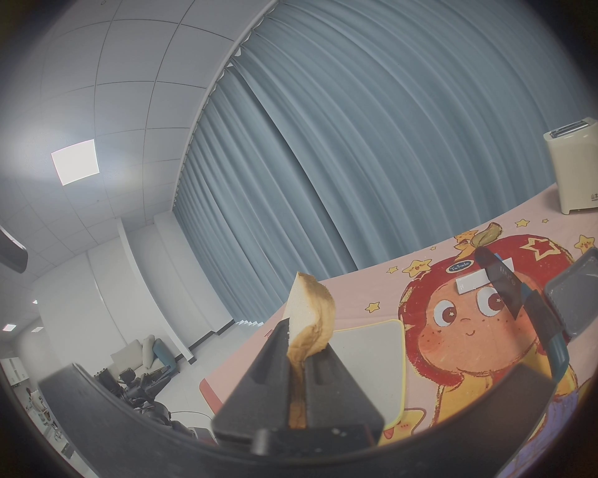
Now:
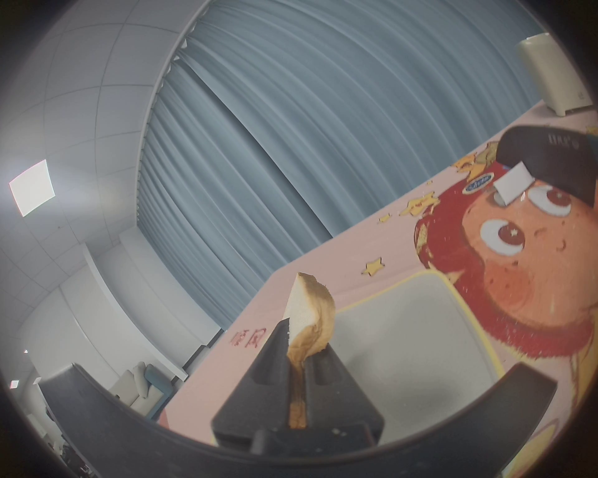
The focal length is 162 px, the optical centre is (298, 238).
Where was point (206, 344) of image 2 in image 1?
[215, 331]
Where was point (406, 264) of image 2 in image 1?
[390, 311]
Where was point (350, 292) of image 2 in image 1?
[355, 319]
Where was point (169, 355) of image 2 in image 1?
[179, 334]
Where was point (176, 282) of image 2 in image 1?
[200, 269]
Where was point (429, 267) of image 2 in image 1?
[400, 318]
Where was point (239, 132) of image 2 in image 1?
[286, 154]
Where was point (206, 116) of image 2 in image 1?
[257, 131]
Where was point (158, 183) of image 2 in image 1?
[201, 179]
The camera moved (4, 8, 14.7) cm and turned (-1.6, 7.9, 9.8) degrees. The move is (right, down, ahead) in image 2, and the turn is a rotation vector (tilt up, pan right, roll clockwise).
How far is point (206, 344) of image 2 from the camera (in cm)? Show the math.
Match in image 1: (215, 331)
Lens distortion: too large to triangulate
Estimated depth ≈ 251.3 cm
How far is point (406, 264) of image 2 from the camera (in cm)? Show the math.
Match in image 1: (390, 311)
Lens distortion: too large to triangulate
Estimated depth ≈ 17.1 cm
